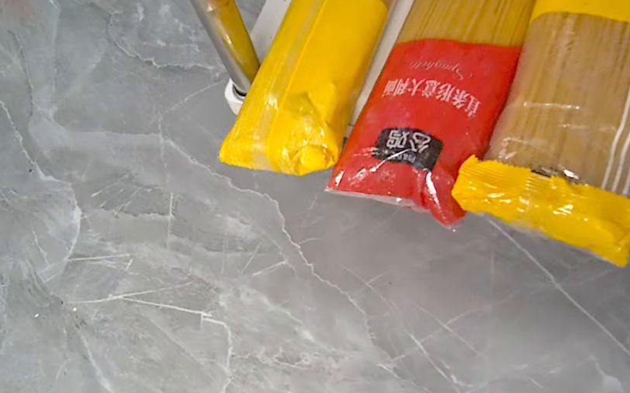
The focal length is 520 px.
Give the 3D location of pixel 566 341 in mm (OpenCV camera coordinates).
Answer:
(155, 88, 352)

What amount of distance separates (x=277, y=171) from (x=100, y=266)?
203 millimetres

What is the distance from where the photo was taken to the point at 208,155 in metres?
0.47

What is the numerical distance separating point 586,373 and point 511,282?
2.63 inches

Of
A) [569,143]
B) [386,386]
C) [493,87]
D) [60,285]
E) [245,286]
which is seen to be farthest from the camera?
[60,285]

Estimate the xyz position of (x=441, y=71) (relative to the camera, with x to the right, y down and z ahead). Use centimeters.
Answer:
(7.2, -6.8, 33.6)

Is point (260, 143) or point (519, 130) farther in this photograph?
point (260, 143)

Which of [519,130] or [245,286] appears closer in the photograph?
[519,130]

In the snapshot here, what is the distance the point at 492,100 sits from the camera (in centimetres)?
32.6

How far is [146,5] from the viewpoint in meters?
0.58

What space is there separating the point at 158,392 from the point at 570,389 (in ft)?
0.92

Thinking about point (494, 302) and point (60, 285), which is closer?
point (494, 302)

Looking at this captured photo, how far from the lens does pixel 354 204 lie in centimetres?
42.1

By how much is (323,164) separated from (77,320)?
0.844 ft

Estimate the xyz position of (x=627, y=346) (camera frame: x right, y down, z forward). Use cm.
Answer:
(18.7, 8.8, 34.6)

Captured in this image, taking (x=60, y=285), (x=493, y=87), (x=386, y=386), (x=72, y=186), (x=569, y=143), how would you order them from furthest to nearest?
(x=72, y=186) → (x=60, y=285) → (x=386, y=386) → (x=493, y=87) → (x=569, y=143)

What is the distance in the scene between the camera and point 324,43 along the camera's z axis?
0.36 meters

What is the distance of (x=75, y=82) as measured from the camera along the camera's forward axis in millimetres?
553

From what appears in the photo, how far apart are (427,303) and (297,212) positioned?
0.12 meters

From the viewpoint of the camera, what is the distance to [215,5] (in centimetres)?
31.7

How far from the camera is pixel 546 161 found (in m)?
0.30

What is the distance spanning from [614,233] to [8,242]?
1.615ft

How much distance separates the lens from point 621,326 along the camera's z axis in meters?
0.35
